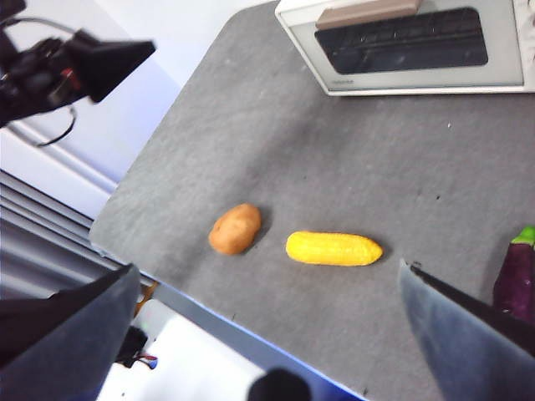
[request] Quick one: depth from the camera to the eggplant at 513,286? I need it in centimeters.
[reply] 35.7
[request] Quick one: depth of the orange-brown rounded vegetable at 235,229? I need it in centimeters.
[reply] 57.5
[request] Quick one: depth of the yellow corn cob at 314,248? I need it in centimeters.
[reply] 49.0
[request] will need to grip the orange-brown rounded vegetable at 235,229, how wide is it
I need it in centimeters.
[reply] 6.2
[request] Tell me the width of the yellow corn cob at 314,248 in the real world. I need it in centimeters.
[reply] 3.9
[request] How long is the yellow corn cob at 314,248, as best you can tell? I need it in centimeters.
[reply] 12.8
